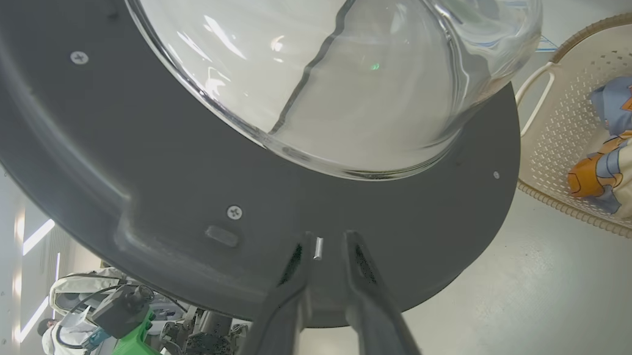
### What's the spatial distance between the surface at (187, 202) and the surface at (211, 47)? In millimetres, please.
72 millimetres

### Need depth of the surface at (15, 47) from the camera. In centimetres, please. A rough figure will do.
11 centimetres

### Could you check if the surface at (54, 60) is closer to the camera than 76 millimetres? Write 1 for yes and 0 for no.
0

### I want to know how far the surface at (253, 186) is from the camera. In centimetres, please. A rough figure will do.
14 centimetres

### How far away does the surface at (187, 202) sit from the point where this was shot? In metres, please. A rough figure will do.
0.12 metres

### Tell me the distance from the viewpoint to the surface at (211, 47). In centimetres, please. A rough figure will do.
14 centimetres

